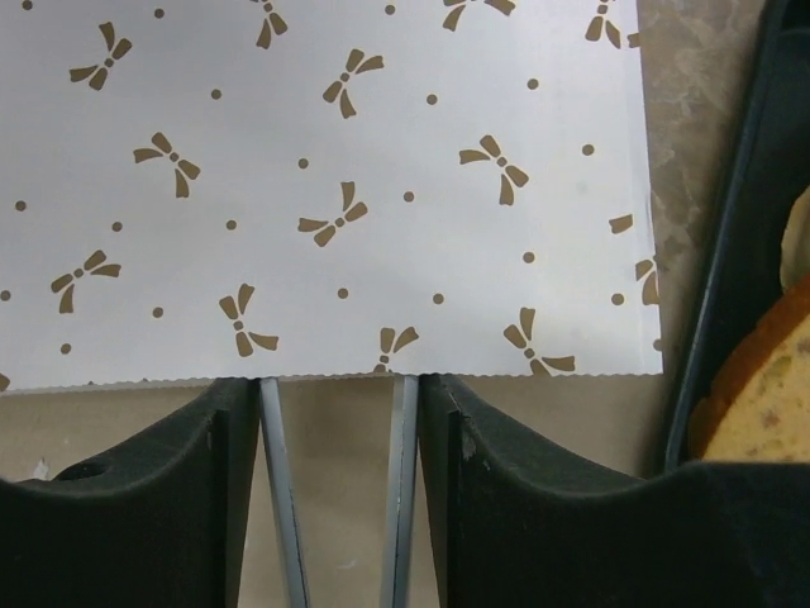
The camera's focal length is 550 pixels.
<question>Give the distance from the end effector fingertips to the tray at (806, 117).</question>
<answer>22.5 cm.</answer>
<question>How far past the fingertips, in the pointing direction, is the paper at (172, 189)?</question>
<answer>2.1 cm.</answer>
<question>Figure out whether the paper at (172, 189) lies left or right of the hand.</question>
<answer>Left.</answer>
